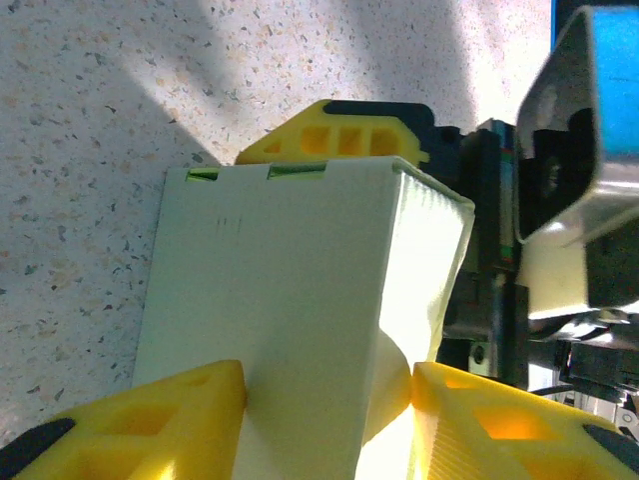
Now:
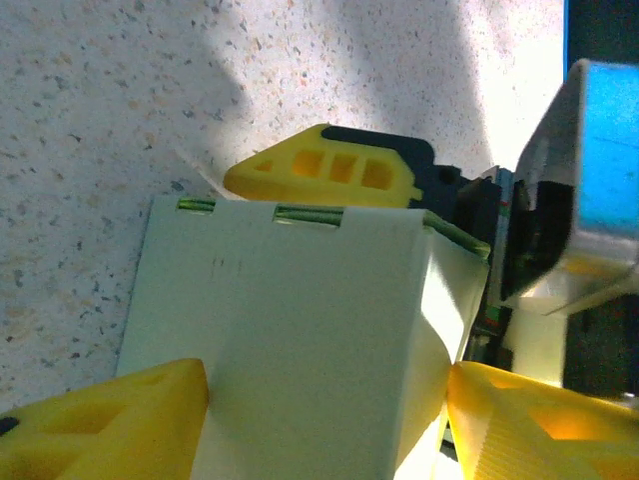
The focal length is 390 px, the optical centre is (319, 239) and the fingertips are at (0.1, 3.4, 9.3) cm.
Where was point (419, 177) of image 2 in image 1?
[424, 140]
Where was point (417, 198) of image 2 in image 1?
[425, 160]
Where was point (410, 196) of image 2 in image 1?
[418, 159]
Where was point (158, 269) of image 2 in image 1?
[173, 232]
